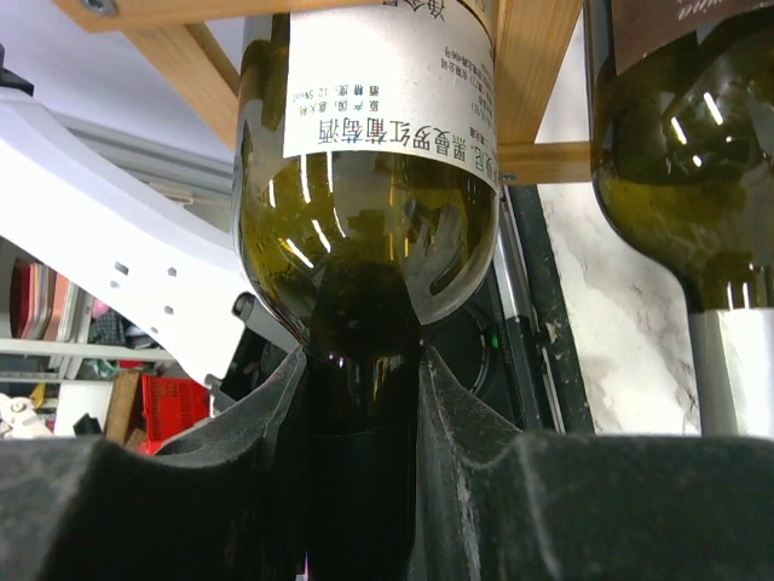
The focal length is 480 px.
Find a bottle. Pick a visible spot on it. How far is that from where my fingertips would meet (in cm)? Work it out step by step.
Where the fingertips would meet: at (372, 356), depth ~ 14.9 cm
Bottle: at (367, 172), depth ~ 10.4 cm
Forward = object depth - fingertip depth = 10.4 - 14.9 = -4.5 cm
Right of the fingertips ~ 0.1 cm
Down from the fingertips ~ -4.6 cm
Total distance = sqrt(forward**2 + right**2 + down**2) = sqrt((-4.5)**2 + 0.1**2 + (-4.6)**2) = 6.4 cm
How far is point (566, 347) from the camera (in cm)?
27.1
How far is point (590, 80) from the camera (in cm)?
14.6
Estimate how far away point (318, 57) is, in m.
0.107
